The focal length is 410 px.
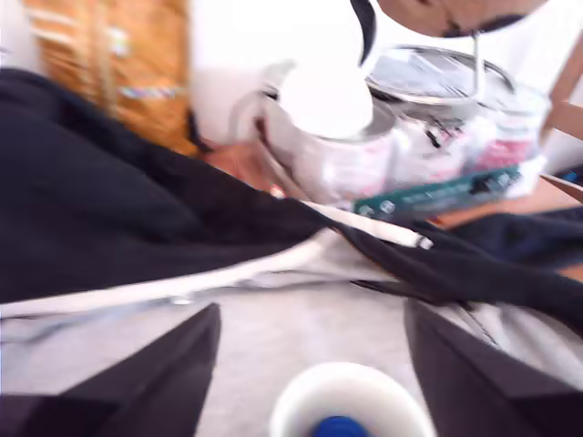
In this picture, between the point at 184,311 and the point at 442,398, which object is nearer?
the point at 442,398

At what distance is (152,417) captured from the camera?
8.8cm

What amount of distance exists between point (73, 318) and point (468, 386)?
0.310m

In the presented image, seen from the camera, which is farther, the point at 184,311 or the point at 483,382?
the point at 184,311

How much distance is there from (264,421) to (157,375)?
0.205 meters

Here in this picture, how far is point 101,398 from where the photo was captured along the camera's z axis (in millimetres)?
78

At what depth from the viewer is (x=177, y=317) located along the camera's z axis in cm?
32.9

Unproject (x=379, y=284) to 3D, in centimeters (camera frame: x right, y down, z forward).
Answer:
(7.5, 6.0, 36.4)

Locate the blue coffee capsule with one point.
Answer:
(336,428)

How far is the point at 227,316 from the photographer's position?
33.2cm

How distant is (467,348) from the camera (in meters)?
0.096

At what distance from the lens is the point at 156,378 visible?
0.292 feet

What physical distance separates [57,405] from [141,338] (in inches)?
10.65

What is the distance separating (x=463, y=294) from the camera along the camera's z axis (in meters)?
0.322

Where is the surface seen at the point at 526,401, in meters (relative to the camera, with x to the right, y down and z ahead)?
(0.041, 0.033, 0.073)

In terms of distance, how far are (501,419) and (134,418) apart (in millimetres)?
71

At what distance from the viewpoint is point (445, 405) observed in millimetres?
102
